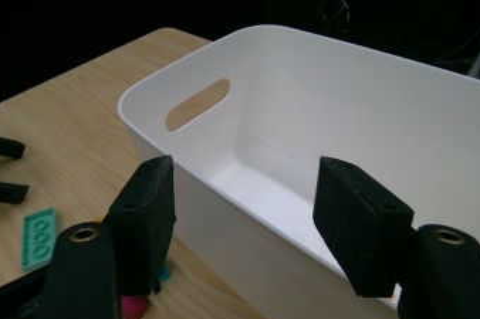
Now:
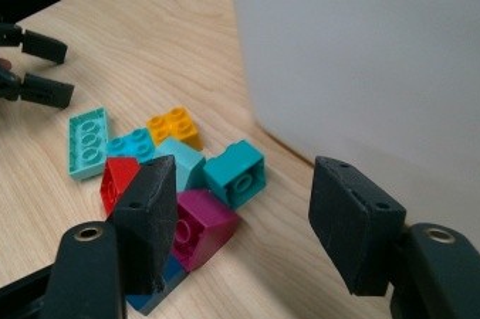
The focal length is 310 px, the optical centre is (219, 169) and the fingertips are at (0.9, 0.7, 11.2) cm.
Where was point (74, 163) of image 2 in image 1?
[26, 258]
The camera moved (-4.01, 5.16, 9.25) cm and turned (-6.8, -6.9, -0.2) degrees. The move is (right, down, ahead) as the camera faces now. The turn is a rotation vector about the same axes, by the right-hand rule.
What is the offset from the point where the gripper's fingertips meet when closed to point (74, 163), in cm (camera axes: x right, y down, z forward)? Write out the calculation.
In image 1: (26, 258)
Lens distortion: small
Without the rotation = (26, 258) rotated by (6.8, 6.9, 0.2) degrees = (78, 214)
Shift in y = 214 − 163 = 51 px
Pixels from centre = 214 − 169 = 45 px
Depth = (focal length × move down − pixels from centre × move ahead) / shift = (310 × 5.16 − 45 × 9.25) / 51 = (1599.6 − 416.25) / 51 = 1183.35 / 51 = 23.2 cm
Right of the camera = (x − centre x) × depth / focal length = (74 − 219) × 23.2 / 310 = -10.9 cm
Down from the camera = (y − centre y) × depth / focal length = (163 − 169) × 23.2 / 310 = -0.4 cm
From the fingertips = (right, down, depth) − fingertips = (-10.9, -0.4, 23.2) − (0.9, 0.7, 11.2) = (-11.8, -1.1, 12.0) cm
If I closed now, would that point be between the fingertips? no
